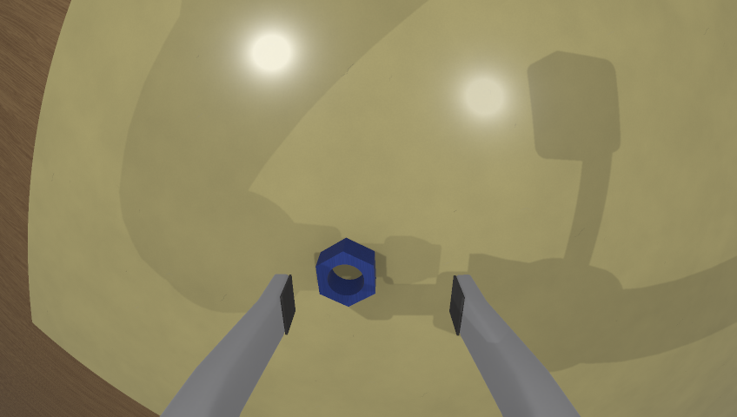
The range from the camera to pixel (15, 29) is 697 mm.
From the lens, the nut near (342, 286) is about 212 mm away.
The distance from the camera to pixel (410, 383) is 253 mm.
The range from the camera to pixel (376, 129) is 186 mm.
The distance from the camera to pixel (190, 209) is 208 mm.
